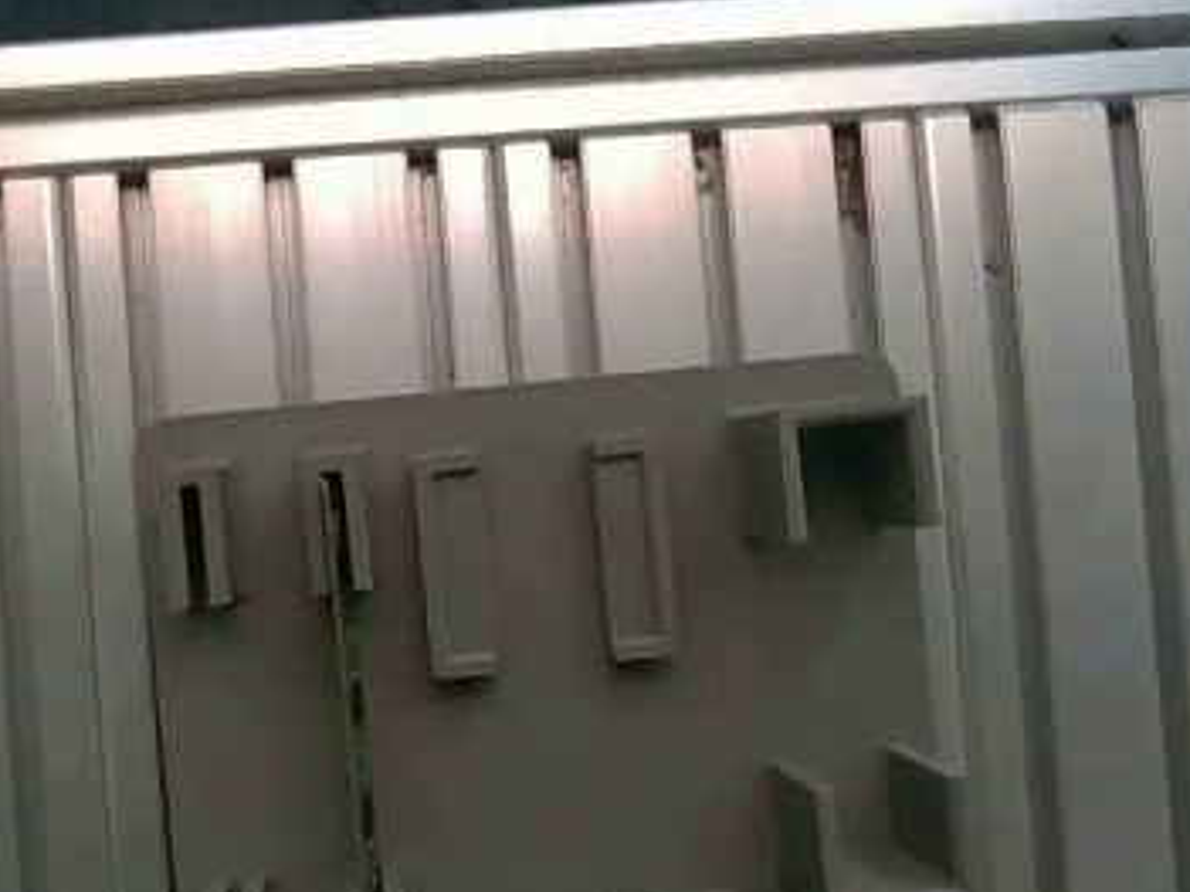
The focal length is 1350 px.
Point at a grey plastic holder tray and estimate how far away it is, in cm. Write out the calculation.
Position in the image: (642, 632)
Edges: (170, 826), (926, 755)
Apparent span = sqrt((926 - 170)^2 + (826 - 755)^2) = 759 px
Actual span ≈ 20.0 cm
Depth = focal length * actual span / apparent span = 1350 * 20.0 / 759 = 35.6 cm
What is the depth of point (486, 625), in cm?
35.1
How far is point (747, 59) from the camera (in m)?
0.380
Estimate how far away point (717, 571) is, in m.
0.362
